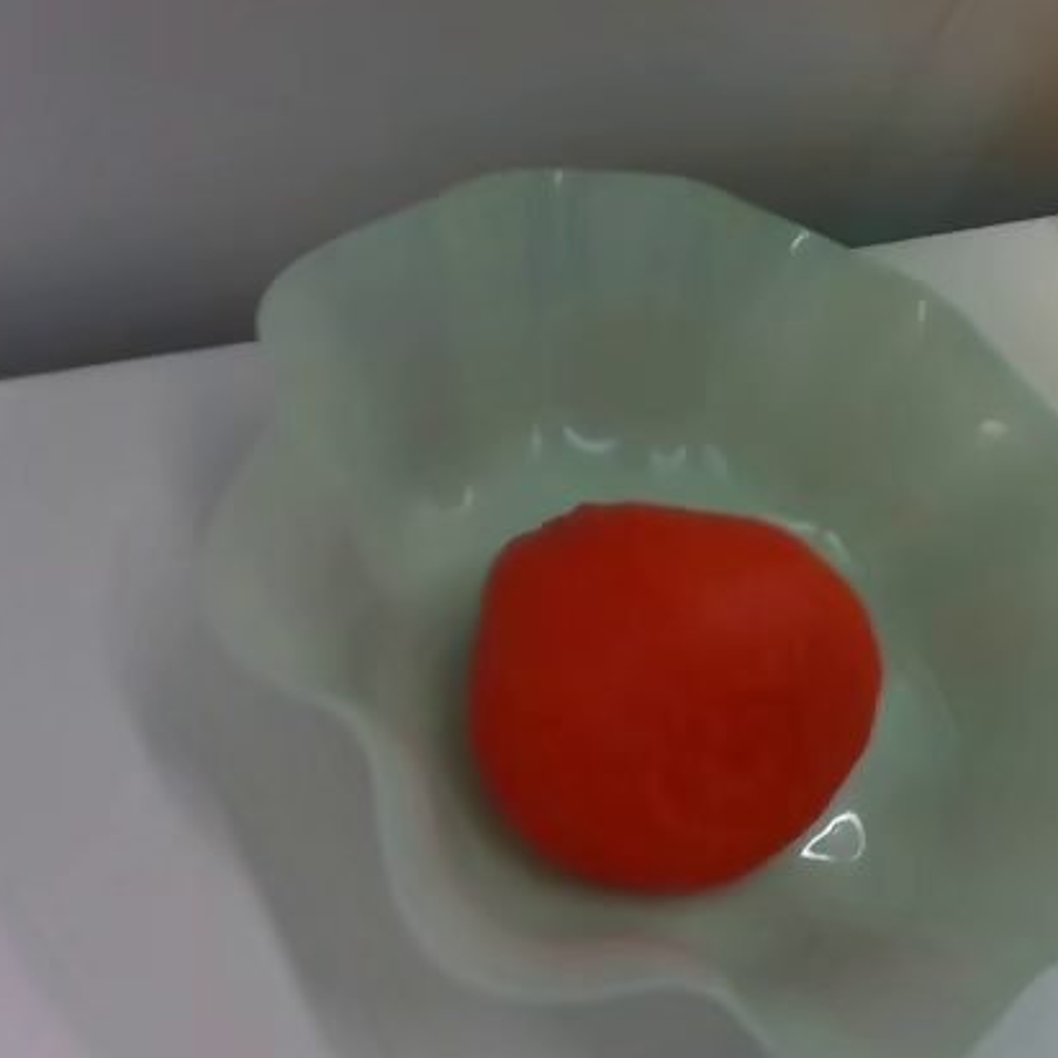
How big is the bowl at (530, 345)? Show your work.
Physical size ~ 20.3 cm
Edge pixels: (433, 200), (977, 1035)
Size in the image = sqrt((977 - 433)**2 + (1035 - 200)**2) = 997 px
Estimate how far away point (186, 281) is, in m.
0.38
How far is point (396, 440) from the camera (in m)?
0.34
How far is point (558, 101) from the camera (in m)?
0.41
